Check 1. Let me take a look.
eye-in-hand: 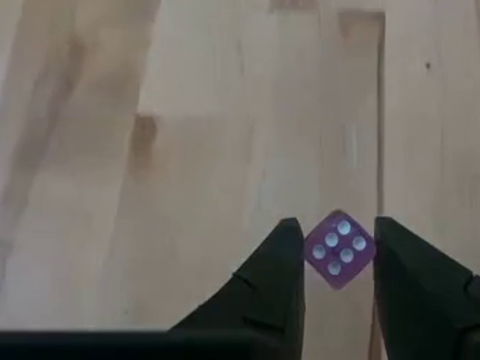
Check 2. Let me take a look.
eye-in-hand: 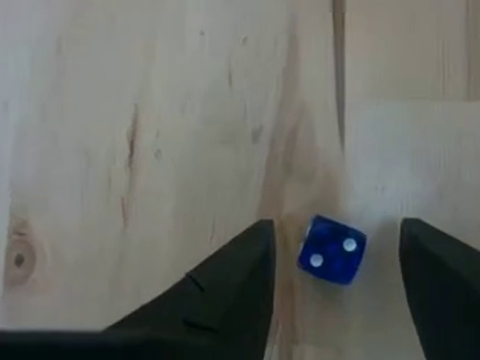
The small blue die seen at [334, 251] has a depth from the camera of 11.2 cm.
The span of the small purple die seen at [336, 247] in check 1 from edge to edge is 1.4 cm.
